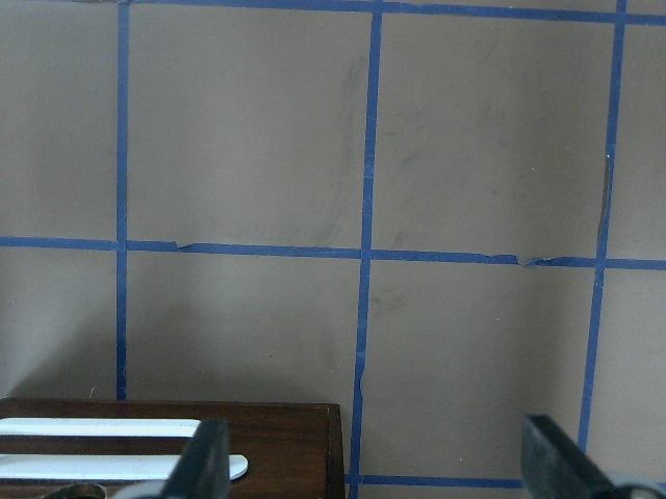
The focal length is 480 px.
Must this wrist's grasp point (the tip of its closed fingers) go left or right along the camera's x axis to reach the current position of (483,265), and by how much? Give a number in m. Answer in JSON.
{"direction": "right", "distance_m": 0.136}

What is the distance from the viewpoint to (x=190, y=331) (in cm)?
49.2

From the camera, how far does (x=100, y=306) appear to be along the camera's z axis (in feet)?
1.60

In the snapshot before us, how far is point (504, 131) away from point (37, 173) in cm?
46.5

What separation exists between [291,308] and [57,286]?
23.8 cm

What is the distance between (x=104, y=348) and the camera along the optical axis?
0.49m

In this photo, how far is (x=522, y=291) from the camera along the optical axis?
1.616 feet

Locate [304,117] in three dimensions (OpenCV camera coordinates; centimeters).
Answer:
(-3.4, -12.7, 47.4)

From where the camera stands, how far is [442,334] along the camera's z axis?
0.50 m

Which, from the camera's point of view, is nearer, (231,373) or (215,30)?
(215,30)

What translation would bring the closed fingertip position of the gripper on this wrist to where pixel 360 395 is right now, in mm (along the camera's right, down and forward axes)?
(12, 95, 341)

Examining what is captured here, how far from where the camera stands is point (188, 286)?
488 millimetres

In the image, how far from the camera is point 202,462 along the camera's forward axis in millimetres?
119

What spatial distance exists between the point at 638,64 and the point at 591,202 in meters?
0.14

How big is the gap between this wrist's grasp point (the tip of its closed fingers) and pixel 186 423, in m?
0.26

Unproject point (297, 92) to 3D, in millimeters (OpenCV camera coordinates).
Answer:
(-41, -152, 472)

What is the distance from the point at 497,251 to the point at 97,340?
41.9 cm

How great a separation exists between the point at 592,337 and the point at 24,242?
23.14 inches

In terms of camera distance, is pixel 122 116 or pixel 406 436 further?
pixel 406 436

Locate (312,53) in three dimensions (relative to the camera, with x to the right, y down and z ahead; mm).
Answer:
(-26, -188, 469)

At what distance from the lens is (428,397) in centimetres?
50.2

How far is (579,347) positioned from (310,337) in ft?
0.92

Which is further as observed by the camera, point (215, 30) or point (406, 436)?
point (406, 436)

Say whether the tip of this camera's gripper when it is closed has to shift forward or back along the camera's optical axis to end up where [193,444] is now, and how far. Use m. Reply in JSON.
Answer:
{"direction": "back", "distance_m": 0.033}

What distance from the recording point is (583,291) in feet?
1.62
